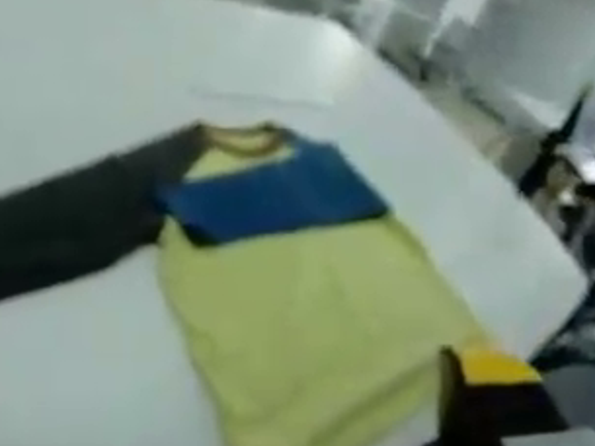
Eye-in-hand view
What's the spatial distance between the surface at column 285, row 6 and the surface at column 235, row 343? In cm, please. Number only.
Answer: 260.1
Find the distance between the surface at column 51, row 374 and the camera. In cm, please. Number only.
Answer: 24.5
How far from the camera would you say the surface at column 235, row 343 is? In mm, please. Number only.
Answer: 333
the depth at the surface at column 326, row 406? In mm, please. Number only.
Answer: 326
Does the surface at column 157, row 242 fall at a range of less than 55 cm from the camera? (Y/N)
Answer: Y
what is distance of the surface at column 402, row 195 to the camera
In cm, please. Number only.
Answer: 65.1
